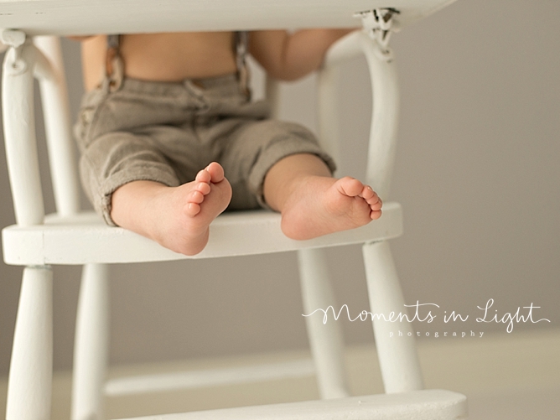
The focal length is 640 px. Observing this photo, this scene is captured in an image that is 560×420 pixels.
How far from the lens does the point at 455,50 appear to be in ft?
4.07

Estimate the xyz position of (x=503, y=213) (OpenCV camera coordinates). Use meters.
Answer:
(0.44, 0.01, 1.27)

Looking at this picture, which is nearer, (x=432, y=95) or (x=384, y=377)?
(x=384, y=377)

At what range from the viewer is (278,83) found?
948mm

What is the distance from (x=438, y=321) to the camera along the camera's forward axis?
50.8 inches

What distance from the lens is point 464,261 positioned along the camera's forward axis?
1.27 metres

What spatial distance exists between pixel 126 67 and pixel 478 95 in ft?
2.40

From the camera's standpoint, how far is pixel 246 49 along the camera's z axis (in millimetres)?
872

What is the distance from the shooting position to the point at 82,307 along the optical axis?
0.85m

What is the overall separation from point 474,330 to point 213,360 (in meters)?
0.52

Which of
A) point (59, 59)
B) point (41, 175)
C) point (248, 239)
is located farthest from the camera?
point (41, 175)

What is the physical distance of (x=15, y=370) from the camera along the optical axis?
556 mm

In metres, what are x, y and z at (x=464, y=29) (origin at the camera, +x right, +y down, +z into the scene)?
(0.36, -0.35, 1.24)

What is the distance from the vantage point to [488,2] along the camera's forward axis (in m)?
1.24

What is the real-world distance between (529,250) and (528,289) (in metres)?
0.08

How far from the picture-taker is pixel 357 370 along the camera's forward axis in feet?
4.15

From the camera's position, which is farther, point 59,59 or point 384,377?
point 59,59

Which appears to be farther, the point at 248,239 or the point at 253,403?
the point at 253,403

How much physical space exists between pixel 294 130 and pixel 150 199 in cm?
21

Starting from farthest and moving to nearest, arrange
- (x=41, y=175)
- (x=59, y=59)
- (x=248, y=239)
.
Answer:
(x=41, y=175), (x=59, y=59), (x=248, y=239)

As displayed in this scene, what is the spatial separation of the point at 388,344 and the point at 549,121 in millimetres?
846

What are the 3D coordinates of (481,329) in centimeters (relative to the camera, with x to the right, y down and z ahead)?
(40, 24, 128)

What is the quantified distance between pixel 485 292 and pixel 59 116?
872mm
